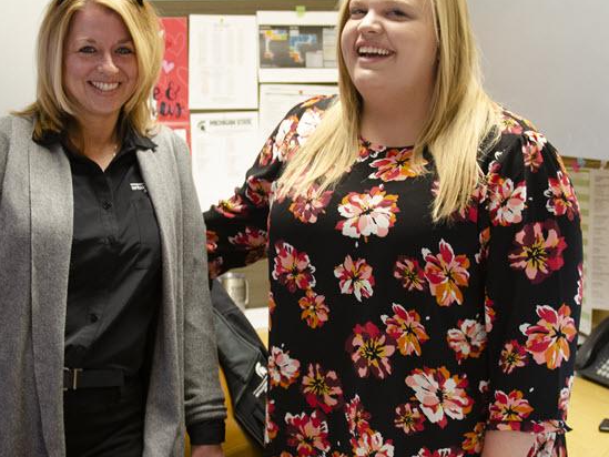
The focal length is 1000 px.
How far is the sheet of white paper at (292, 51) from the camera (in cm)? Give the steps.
Edges: (258, 47), (336, 47)
Physical span ≈ 25.0 cm
Apparent span = 336 - 258 = 78 px
Distance from the camera = focal length * physical span / apparent span = 1000 * 25.0 / 78 = 320.5 cm
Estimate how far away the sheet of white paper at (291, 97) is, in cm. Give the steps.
Edges: (259, 91), (337, 91)
Physical span ≈ 25.1 cm
Apparent span = 337 - 259 = 78 px
Distance from the camera = focal length * physical span / apparent span = 1000 * 25.1 / 78 = 321.8 cm
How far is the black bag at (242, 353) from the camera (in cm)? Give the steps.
Edges: (217, 278), (260, 448)
Physical span ≈ 37.2 cm
Apparent span = sqrt((260 - 217)^2 + (448 - 278)^2) = 175 px
Distance from the camera = focal length * physical span / apparent span = 1000 * 37.2 / 175 = 212.6 cm
